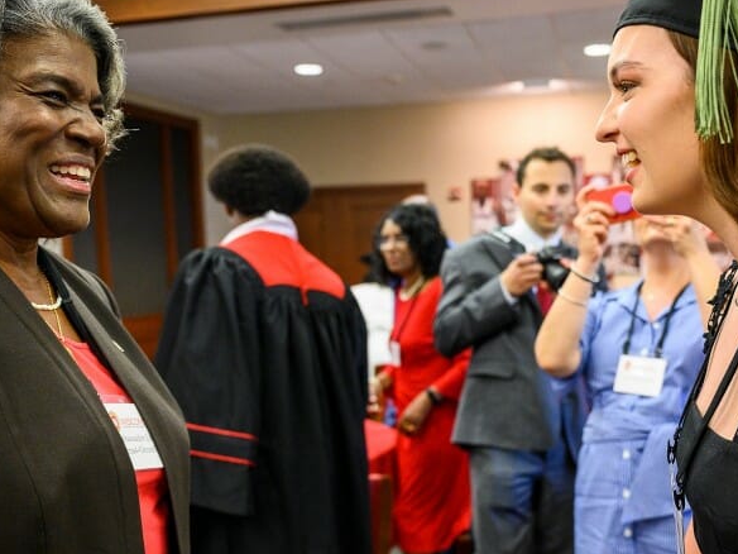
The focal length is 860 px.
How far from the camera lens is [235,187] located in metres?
2.35

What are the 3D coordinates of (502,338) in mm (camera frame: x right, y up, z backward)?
(377, -174, -2422)

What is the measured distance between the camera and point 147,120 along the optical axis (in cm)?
812

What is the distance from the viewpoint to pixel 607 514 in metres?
2.01

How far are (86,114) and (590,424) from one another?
4.81 ft

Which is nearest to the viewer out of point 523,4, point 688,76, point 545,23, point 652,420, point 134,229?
point 688,76

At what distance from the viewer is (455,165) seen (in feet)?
28.9

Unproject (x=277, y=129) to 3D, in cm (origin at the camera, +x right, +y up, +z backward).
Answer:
(-96, 154, -925)

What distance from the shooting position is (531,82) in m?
7.96

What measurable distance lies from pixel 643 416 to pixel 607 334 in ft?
0.74

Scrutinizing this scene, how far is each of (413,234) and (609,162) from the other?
5.16 m

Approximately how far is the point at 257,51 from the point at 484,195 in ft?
10.6

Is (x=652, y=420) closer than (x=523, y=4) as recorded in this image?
Yes

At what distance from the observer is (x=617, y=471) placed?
2.01 meters

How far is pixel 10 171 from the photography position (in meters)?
1.02

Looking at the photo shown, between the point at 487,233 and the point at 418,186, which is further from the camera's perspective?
the point at 418,186

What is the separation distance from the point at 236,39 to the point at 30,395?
14.7 ft

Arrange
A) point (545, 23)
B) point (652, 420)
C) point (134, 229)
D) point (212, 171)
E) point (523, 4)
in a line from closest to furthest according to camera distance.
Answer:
point (652, 420) → point (212, 171) → point (523, 4) → point (545, 23) → point (134, 229)

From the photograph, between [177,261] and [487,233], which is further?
[177,261]

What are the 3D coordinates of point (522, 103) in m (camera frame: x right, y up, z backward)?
(1.51, 1.69, -8.57)

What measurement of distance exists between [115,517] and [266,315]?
4.19 ft

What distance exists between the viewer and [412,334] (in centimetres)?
344

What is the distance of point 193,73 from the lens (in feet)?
23.1
